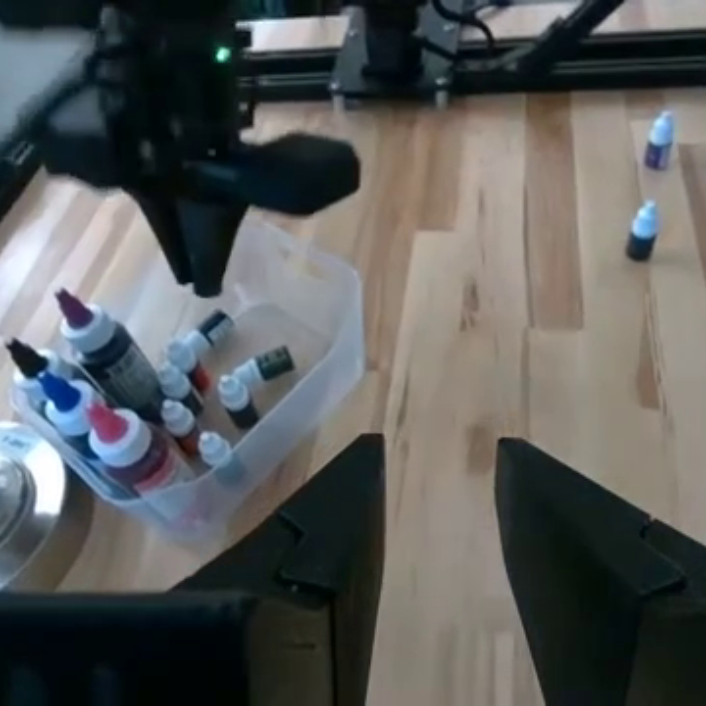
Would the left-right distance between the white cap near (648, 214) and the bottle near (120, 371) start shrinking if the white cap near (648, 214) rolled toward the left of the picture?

Yes

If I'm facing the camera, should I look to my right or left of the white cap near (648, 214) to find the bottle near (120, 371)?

Right

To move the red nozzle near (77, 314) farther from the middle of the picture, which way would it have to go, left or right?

Left

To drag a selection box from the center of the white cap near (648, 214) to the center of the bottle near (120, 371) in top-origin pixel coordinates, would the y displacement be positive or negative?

Positive

